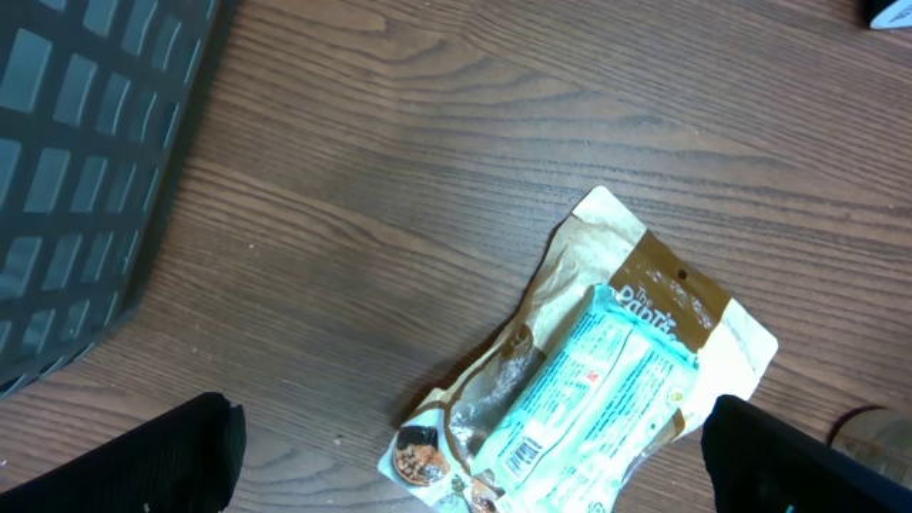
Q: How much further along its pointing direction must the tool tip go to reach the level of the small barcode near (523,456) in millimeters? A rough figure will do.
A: around 110 millimetres
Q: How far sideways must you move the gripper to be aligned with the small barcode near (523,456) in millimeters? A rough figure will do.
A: 37 millimetres right
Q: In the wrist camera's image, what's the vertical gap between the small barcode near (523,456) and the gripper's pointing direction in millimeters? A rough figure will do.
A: 139 millimetres down
